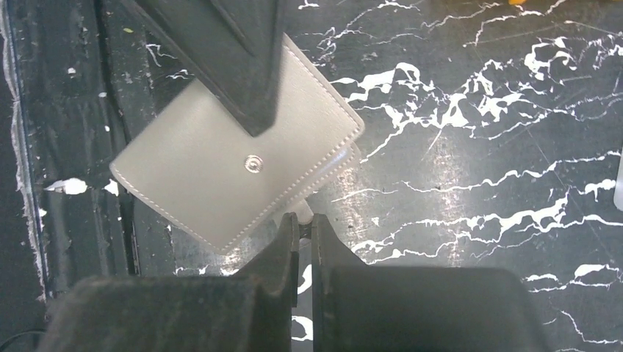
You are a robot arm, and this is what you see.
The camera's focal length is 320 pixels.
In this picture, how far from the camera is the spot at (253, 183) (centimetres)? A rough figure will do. 16 cm.
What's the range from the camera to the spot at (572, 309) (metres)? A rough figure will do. 0.27 m.
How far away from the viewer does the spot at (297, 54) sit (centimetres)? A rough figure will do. 14 cm.
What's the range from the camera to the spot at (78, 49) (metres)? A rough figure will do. 0.25 m.
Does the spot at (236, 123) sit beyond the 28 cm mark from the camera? No.
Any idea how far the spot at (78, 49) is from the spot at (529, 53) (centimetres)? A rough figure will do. 37 cm.
